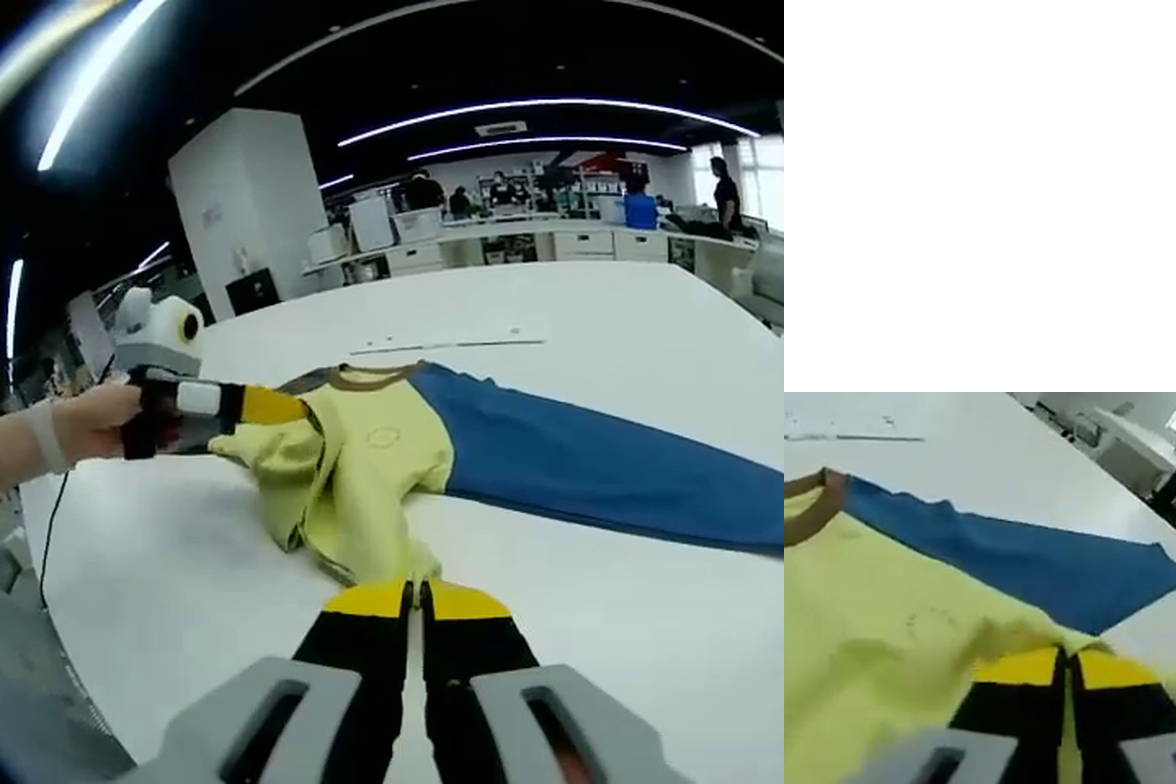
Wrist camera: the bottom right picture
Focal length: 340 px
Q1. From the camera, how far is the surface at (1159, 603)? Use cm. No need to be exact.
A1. The surface at (1159, 603) appears at a camera distance of 35 cm.

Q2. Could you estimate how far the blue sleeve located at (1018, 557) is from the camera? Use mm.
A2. Along the camera's viewing axis, the blue sleeve located at (1018, 557) is 283 mm out.

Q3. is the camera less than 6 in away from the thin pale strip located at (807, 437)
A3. no

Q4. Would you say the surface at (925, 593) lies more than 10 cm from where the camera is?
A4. yes

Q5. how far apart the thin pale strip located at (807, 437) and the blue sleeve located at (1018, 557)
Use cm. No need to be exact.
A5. The distance separating the thin pale strip located at (807, 437) and the blue sleeve located at (1018, 557) is roughly 22 cm.

